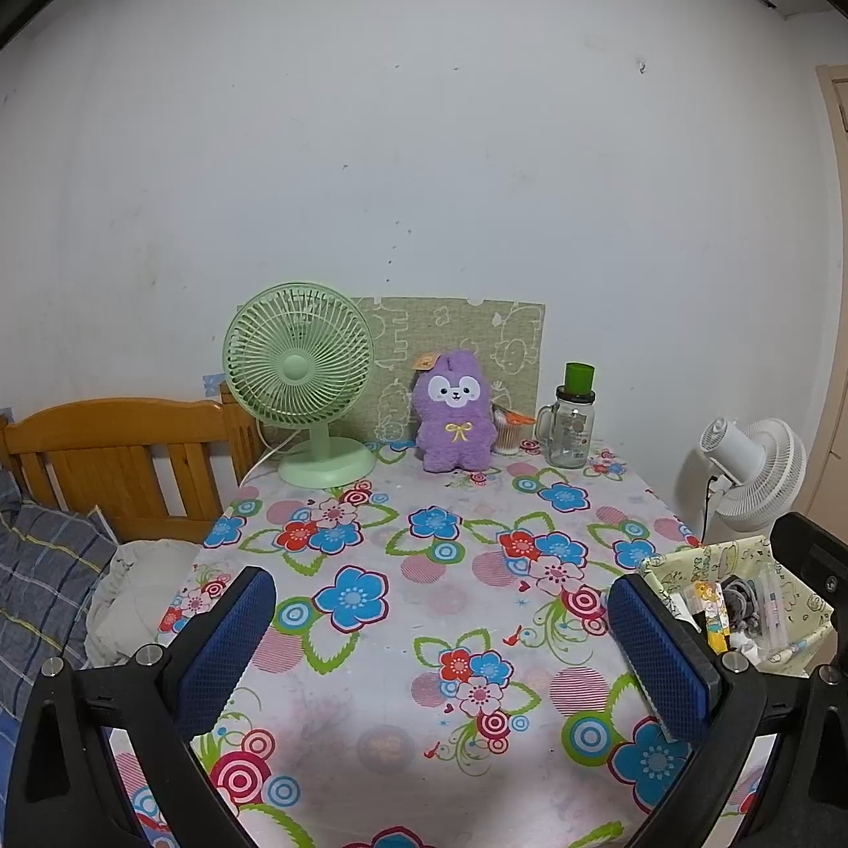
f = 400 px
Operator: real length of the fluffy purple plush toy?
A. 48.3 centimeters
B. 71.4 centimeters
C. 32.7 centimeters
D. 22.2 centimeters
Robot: D.
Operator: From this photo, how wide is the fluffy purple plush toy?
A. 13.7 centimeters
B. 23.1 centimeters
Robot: A.
